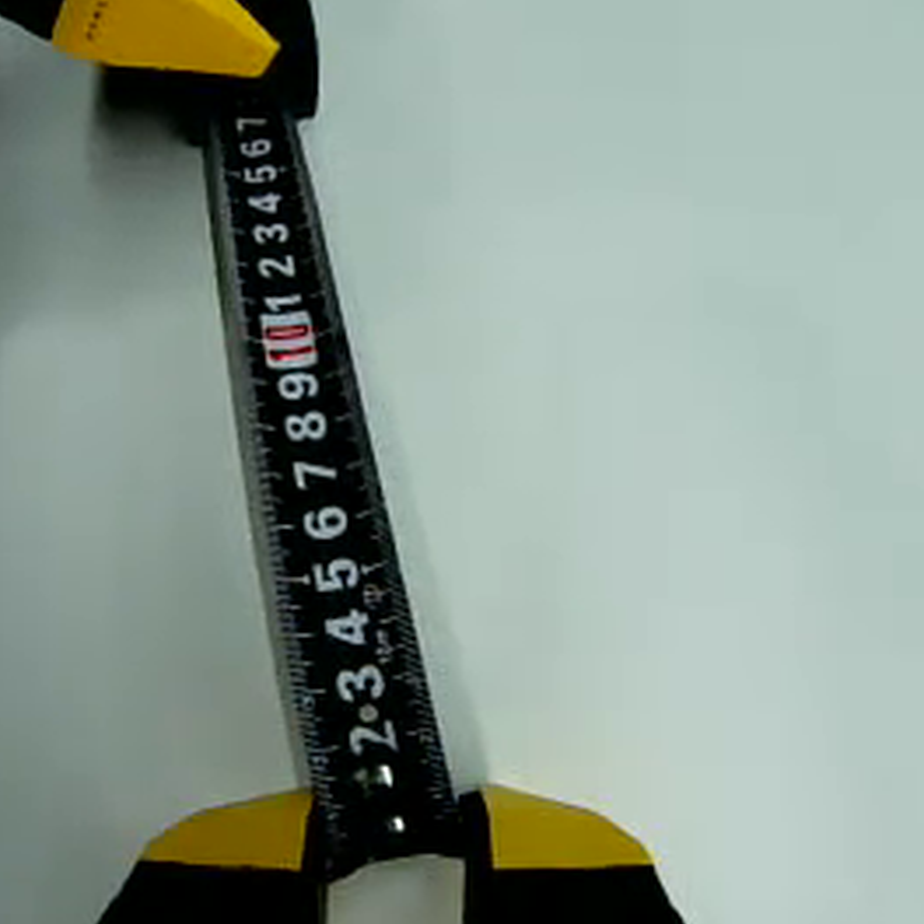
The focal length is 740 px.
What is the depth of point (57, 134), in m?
0.200
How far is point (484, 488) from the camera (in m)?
0.148
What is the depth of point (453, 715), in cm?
13.1
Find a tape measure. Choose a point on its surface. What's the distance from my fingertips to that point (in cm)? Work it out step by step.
Where the fingertips would meet: at (419, 759), depth ≈ 12.5 cm
Tape measure: at (383, 803), depth ≈ 10.4 cm
Ahead = object depth - fingertip depth = 10.4 - 12.5 = -2.1 cm
Right of the fingertips ≈ -0.6 cm
Down from the fingertips ≈ -0.2 cm
Distance = sqrt(ahead^2 + right^2 + down^2) = sqrt((-2.1)^2 + (-0.6)^2 + (-0.2)^2) = 2.2 cm
